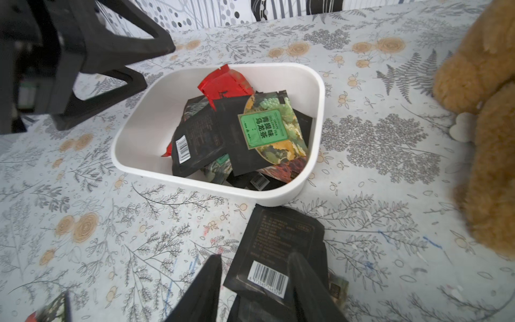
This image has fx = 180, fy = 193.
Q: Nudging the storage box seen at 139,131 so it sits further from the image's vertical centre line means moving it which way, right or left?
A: left
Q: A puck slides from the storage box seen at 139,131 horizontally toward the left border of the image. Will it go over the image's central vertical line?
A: no
